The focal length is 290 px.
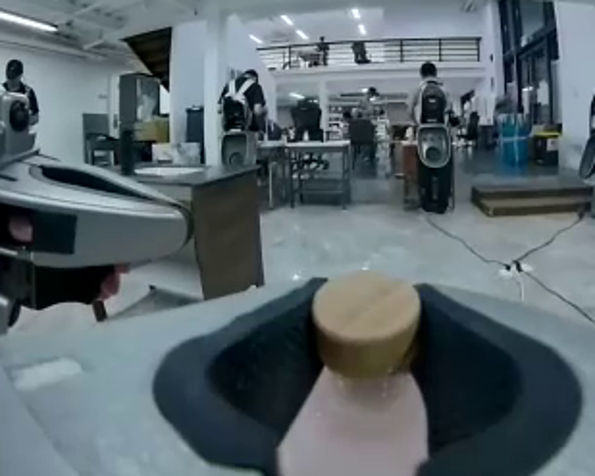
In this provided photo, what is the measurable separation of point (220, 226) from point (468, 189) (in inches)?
150.11

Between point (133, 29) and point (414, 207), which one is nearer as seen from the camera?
point (414, 207)

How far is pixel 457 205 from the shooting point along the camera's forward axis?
3370 mm

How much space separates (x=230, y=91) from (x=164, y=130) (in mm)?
2339

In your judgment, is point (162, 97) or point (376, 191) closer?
point (376, 191)

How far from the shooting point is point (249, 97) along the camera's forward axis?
318.9cm

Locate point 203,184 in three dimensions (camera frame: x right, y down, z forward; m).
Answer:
(-0.358, -0.188, 1.098)

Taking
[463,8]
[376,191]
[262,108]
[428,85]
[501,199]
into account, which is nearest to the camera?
[428,85]

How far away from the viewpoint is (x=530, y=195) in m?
2.776

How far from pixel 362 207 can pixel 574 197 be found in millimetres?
2696

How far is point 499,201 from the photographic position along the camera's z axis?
2.883 m

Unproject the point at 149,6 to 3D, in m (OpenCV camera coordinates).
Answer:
(-2.739, -3.533, 3.725)

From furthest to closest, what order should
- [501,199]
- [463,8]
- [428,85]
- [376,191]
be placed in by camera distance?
[463,8], [376,191], [501,199], [428,85]

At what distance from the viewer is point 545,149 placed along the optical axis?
3.802 meters

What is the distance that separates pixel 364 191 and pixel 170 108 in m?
3.492

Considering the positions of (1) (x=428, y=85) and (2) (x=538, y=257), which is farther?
(1) (x=428, y=85)

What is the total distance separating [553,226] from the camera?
2208mm

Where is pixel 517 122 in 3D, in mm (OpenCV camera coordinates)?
(4000, -1876, 4036)

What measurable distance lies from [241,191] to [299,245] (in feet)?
4.407

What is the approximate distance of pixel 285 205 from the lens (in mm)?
4099

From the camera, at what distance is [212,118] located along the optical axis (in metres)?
4.099

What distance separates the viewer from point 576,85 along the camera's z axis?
2.851 meters

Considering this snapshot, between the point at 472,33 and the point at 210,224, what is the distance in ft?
23.525
